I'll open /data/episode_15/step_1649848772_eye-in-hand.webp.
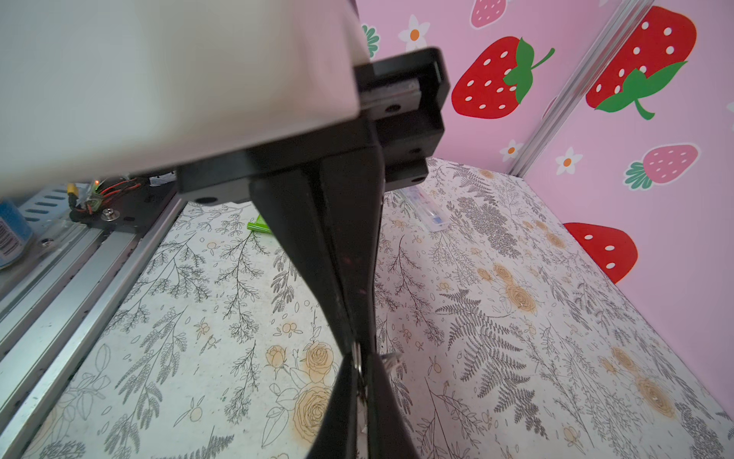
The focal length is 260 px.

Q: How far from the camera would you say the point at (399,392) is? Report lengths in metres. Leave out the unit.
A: 0.243
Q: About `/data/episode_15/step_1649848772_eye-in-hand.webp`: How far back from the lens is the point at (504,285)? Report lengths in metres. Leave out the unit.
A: 0.384
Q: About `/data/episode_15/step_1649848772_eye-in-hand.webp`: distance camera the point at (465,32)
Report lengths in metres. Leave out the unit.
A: 0.539
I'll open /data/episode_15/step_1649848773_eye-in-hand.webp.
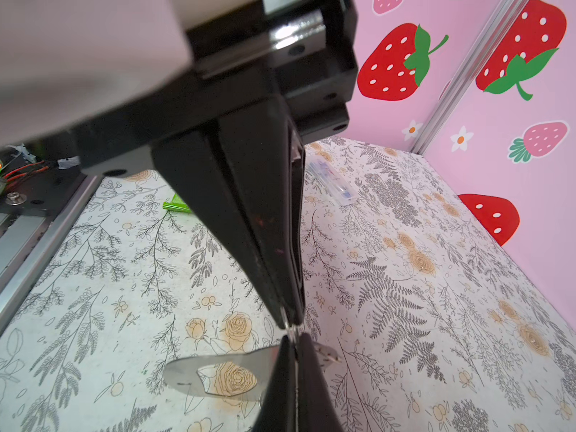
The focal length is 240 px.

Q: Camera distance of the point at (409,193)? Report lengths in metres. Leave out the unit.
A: 0.532
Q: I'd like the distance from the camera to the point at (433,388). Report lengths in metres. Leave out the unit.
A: 0.255
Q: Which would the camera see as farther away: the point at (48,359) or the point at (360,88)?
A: point at (360,88)
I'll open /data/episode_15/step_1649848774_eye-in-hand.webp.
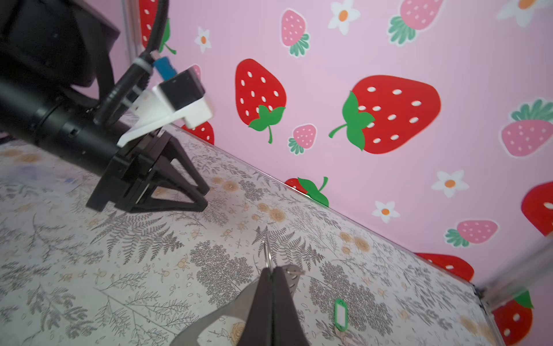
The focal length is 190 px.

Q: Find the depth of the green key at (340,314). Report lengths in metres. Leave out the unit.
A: 0.331
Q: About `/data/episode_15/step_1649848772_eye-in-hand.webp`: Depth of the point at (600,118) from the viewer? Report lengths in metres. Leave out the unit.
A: 0.565
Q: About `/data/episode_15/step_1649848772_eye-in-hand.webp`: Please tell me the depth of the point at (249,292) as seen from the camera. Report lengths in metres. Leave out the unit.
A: 0.273
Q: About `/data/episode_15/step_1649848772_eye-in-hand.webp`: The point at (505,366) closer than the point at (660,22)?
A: yep
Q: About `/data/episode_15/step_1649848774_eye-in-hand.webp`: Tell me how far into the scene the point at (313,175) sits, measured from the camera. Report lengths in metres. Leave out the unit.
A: 0.573
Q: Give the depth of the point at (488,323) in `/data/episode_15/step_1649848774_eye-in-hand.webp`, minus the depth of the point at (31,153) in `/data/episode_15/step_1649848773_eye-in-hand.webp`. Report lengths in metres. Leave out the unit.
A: 0.099
